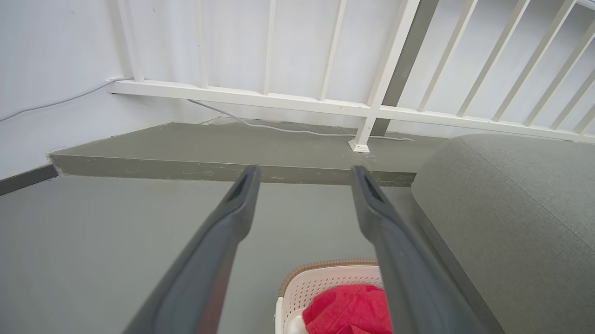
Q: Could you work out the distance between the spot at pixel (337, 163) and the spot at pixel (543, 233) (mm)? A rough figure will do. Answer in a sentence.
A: They're about 544mm apart.
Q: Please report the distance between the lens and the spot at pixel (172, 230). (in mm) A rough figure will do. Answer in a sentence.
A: The depth is 584mm.
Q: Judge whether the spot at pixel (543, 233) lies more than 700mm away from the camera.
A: No
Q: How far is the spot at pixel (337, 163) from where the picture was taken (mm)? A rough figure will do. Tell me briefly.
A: About 820mm.
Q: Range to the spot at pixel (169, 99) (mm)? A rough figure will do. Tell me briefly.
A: 826mm.
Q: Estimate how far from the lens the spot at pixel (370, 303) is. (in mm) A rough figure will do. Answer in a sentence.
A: That's 427mm.
